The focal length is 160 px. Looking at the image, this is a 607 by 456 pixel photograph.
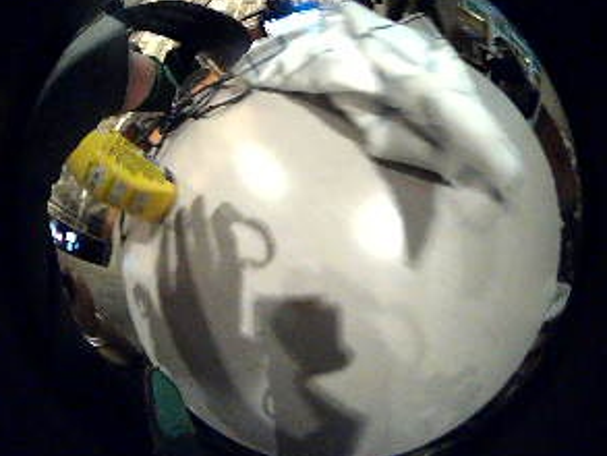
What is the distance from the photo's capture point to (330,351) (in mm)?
53

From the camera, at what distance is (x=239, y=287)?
6.6 cm

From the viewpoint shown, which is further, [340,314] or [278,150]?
[278,150]

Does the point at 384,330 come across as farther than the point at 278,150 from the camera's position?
No

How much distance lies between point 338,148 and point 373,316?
85 millimetres

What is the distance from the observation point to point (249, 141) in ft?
0.309

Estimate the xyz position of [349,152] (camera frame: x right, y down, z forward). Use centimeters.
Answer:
(2.6, -4.1, 7.8)

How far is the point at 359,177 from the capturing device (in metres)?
0.073

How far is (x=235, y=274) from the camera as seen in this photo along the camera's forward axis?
0.068 metres

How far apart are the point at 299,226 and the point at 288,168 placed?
0.033 meters

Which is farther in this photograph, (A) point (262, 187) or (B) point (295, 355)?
(A) point (262, 187)

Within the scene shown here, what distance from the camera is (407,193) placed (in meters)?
0.066

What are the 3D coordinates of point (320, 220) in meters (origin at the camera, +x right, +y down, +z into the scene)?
(0.007, -0.003, 0.069)

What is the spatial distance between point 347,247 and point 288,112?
0.103 metres

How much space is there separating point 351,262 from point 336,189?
0.114ft

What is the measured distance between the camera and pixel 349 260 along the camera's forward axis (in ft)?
0.206

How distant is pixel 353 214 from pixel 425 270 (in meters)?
0.042

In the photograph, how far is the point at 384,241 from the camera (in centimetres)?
6.3

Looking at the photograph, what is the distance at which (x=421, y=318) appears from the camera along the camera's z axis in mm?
53

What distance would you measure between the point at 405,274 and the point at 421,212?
30 millimetres

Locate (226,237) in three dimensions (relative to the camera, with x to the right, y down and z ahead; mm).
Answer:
(-39, 5, 74)
